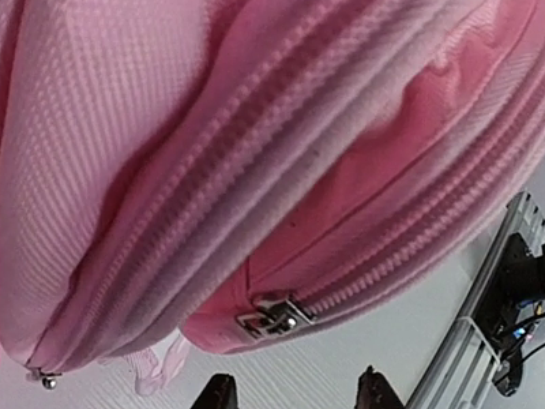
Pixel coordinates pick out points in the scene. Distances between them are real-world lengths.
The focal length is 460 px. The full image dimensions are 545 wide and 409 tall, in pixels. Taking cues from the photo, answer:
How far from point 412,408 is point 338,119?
48.4 cm

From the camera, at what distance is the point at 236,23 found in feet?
0.205

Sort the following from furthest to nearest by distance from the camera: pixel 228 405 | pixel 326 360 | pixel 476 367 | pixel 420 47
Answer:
pixel 476 367
pixel 326 360
pixel 228 405
pixel 420 47

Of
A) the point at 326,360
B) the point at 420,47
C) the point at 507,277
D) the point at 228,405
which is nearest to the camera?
the point at 420,47

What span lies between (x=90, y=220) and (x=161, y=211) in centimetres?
1.3

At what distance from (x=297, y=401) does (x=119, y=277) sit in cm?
36.8

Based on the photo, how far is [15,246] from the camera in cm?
6.9

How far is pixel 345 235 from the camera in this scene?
3.32 inches

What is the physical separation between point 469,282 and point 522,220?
0.204m

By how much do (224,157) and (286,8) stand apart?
0.023 metres

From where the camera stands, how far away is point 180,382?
13.84 inches

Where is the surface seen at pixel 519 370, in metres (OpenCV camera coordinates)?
(0.342, 0.243, 0.566)

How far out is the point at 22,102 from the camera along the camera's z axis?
0.185 feet

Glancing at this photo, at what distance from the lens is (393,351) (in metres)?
0.477

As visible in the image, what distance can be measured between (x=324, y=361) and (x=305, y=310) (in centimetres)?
36.7

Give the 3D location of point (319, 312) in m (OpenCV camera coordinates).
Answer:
(0.009, 0.021, 0.088)

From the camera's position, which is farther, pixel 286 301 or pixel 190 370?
pixel 190 370

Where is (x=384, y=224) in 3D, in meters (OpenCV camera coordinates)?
(0.020, 0.004, 0.082)

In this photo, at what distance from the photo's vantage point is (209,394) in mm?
85

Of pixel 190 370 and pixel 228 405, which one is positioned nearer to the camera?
pixel 228 405

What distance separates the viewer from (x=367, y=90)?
0.062 m

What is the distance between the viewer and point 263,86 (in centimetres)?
6.2

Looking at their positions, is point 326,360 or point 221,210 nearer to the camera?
point 221,210
